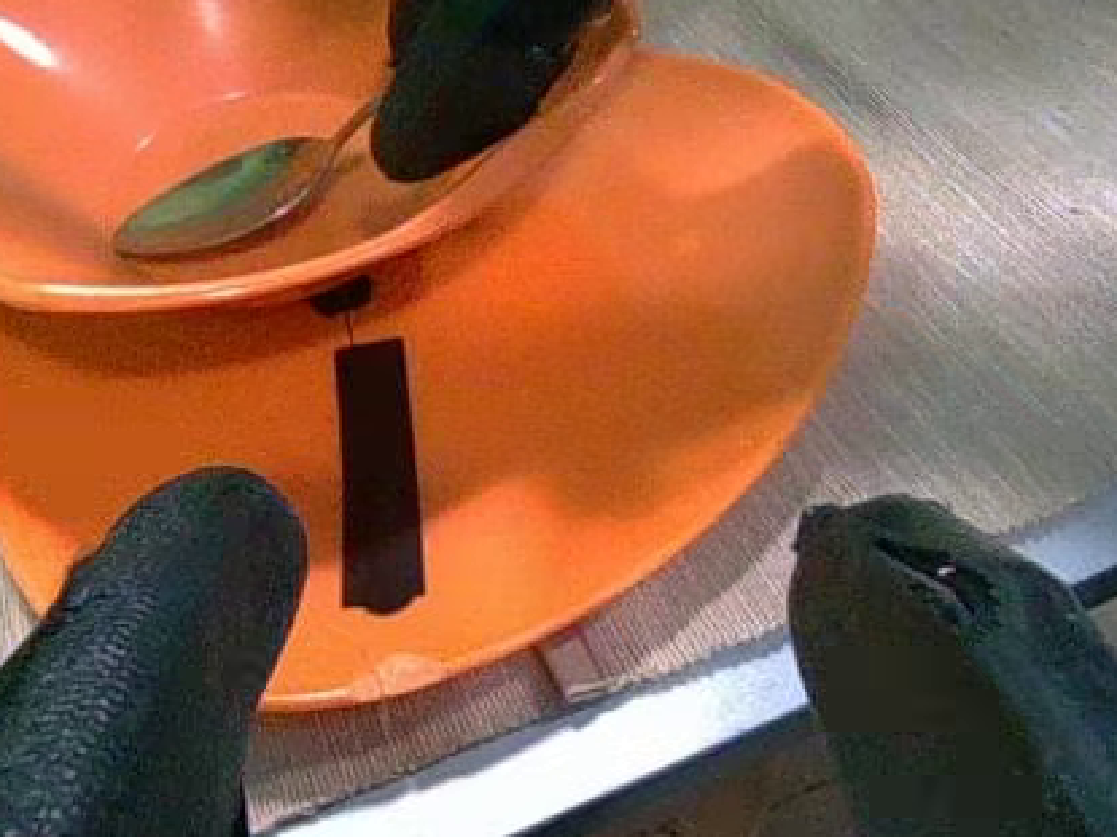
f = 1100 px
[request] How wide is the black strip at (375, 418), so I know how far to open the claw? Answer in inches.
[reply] Probably around 0.6 inches.
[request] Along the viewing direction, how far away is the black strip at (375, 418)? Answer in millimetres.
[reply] 252 millimetres, roughly.
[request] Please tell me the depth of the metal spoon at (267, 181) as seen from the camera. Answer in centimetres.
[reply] About 29.6 centimetres from the camera.
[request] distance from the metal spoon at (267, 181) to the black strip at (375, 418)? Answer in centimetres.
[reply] The distance is about 8.4 centimetres.
